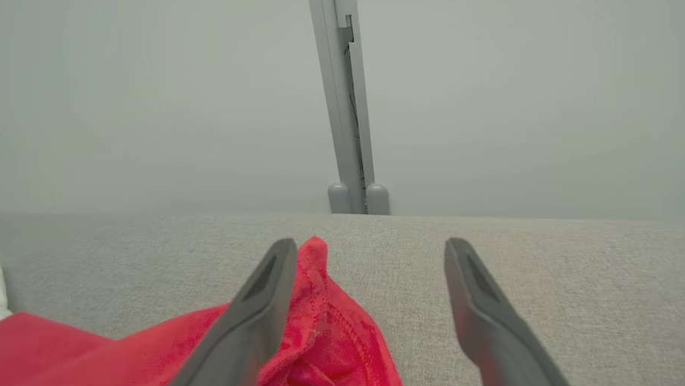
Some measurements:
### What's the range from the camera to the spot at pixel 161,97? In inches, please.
26.9 inches.

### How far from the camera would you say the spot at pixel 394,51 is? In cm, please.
53.9 centimeters.

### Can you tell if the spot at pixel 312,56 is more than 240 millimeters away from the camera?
Yes.

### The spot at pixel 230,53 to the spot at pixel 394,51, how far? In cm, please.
26.4 centimeters.

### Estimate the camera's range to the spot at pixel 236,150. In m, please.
0.696 meters.

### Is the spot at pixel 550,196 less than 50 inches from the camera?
Yes.

